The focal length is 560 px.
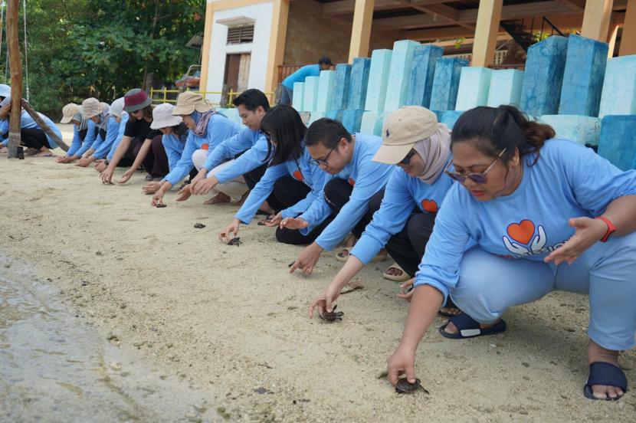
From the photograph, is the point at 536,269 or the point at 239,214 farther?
the point at 239,214

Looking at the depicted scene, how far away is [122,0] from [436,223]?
18.0 metres

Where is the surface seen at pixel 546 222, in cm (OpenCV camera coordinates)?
(77, 4, 187)

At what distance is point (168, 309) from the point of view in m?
2.44

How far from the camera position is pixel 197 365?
6.31ft

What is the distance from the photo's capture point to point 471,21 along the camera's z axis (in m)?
10.2

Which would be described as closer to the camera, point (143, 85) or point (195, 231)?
point (195, 231)

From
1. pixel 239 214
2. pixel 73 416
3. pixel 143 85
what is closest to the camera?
pixel 73 416

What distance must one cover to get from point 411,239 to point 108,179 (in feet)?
13.6

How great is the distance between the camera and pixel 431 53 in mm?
4492

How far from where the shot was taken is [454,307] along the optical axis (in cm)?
255

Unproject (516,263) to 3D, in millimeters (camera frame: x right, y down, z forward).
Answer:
(728, 193, 2049)

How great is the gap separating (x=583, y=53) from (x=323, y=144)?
1753 millimetres

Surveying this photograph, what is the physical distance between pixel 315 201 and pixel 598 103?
184cm

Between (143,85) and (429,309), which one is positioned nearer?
(429,309)

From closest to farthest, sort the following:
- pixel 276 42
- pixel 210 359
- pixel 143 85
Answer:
pixel 210 359
pixel 276 42
pixel 143 85

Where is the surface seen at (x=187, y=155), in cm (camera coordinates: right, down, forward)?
(-118, -50, 502)

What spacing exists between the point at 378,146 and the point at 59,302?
5.76ft

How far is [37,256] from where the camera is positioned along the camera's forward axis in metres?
3.17

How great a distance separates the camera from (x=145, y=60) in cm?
1644

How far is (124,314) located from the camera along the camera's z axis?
236 centimetres

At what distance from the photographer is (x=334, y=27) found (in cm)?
1120

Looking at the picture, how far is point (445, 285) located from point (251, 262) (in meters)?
1.56
